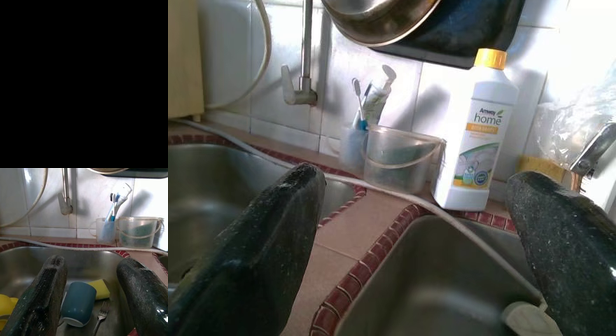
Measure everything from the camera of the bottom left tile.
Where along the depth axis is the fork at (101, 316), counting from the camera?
38.6 centimetres or so.

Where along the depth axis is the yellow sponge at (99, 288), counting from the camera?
45.7 centimetres or so.

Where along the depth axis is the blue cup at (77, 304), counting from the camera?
34.8 centimetres or so.

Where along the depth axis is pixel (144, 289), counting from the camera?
6.7 centimetres or so.

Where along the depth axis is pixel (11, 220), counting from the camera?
55.3 centimetres or so.

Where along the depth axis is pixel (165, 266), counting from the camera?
43.2 centimetres or so.

